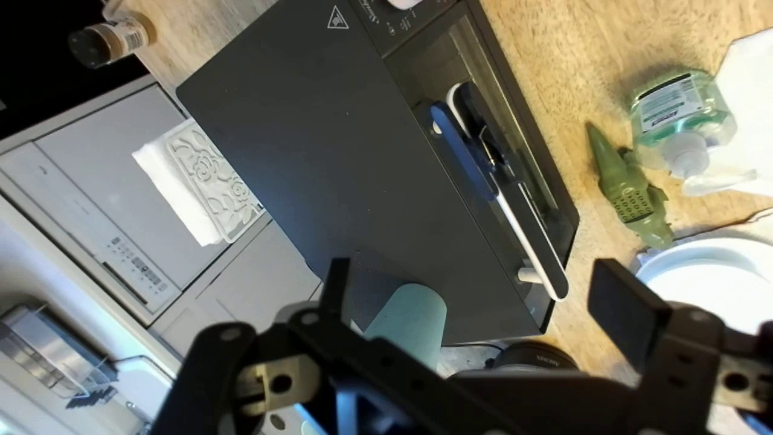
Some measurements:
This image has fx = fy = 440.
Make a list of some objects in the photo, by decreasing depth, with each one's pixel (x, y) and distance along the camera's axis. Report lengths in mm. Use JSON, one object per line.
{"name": "metal dish rack", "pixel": [33, 339], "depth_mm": 1297}
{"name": "white dishwasher", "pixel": [81, 182], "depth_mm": 1258}
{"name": "black round lid", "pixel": [532, 354], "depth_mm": 661}
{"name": "white paper towel", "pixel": [215, 205], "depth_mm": 565}
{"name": "small spice jar", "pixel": [95, 46], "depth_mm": 535}
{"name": "black round lid", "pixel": [87, 45], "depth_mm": 534}
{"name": "white plate", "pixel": [731, 279], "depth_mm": 478}
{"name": "green soap bottle", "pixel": [639, 204], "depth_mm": 457}
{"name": "white paper towel", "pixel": [744, 78], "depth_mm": 397}
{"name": "green soap bottle", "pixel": [677, 117], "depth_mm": 358}
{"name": "black toaster oven", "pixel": [406, 145], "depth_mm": 337}
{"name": "blue and white tongs", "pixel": [465, 121], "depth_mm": 307}

